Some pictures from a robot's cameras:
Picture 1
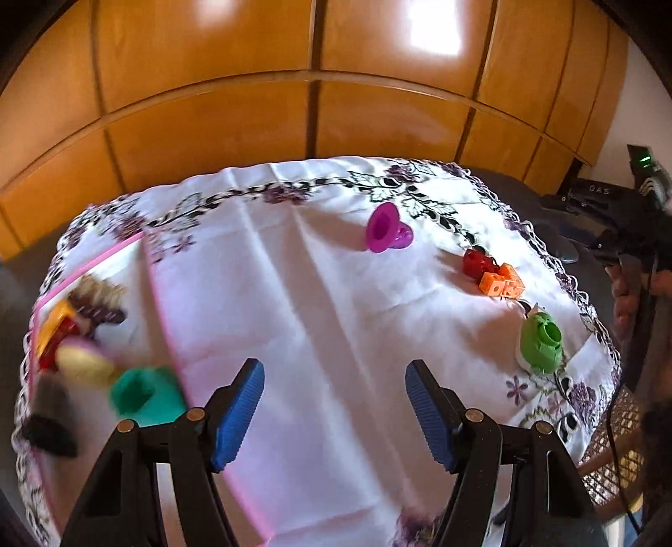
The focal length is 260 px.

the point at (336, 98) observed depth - 36.1 cm
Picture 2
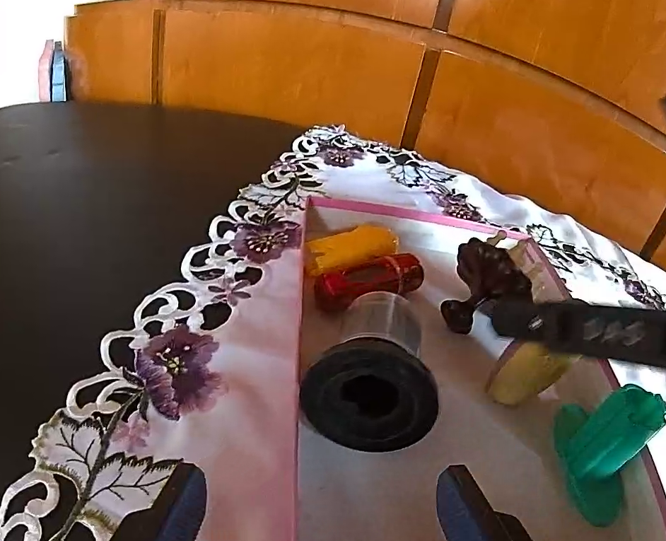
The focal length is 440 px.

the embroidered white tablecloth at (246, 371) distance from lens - 20.9 cm
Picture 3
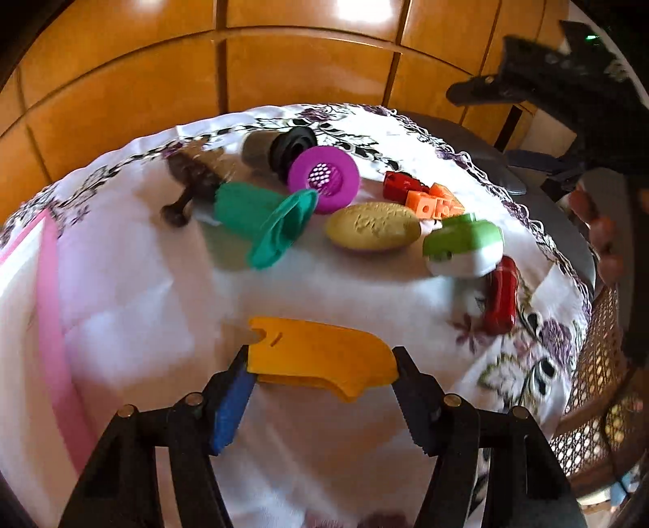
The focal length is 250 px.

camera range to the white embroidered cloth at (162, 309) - 12.6 cm
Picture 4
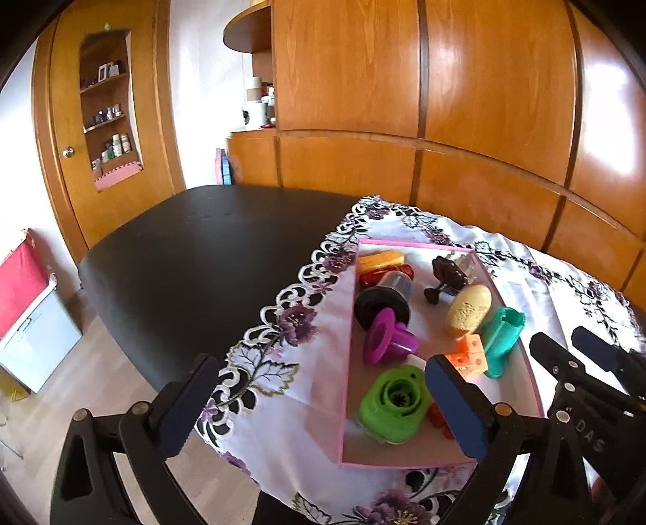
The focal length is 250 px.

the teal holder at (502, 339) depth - 19.0 cm
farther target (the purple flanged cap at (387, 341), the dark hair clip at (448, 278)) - the dark hair clip
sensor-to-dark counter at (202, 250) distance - 40.5 cm
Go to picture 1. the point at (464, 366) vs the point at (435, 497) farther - the point at (464, 366)
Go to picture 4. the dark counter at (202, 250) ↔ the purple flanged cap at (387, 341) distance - 35.6 cm
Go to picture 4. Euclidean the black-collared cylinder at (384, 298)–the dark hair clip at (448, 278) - 9.9 cm
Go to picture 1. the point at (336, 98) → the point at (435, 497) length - 54.2 cm
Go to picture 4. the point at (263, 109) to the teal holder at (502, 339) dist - 84.8 cm
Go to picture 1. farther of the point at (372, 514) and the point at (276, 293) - the point at (276, 293)
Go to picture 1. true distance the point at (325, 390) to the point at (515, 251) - 33.0 cm
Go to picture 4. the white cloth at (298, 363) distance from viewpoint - 22.8 cm
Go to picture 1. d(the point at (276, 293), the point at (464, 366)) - 17.3 cm
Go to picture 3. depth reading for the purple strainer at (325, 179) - 18.2 cm
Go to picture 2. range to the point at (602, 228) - 51.5 cm
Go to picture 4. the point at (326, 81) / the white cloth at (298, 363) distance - 59.0 cm
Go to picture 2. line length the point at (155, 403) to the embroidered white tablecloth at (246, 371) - 4.9 cm
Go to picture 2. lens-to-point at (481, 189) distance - 46.6 cm
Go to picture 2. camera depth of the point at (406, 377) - 16.3 cm
